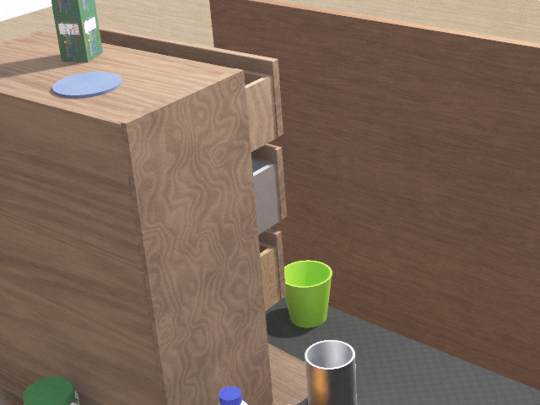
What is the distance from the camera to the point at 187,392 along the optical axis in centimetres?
131.7

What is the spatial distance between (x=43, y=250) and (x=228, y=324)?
0.269 meters

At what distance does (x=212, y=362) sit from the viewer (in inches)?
52.93

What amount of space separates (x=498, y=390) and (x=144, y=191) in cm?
65.0

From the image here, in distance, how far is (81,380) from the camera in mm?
1402

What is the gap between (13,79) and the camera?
1.290m

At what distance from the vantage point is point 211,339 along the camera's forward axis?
52.41 inches

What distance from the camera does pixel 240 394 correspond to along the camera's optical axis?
131.3 centimetres

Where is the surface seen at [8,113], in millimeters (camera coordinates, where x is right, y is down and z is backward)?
(-331, -113, -1252)

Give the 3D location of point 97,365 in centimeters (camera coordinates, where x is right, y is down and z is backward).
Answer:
(-23.7, 22.5, -135.7)

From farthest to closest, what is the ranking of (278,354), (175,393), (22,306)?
(278,354) > (22,306) > (175,393)

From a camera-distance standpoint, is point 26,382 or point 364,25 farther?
point 364,25

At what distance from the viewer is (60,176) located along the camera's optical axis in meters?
1.234

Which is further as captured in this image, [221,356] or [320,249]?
[320,249]

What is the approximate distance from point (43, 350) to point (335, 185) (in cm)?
69.2

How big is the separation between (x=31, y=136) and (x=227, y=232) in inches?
11.03

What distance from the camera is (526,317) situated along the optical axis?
5.586 feet
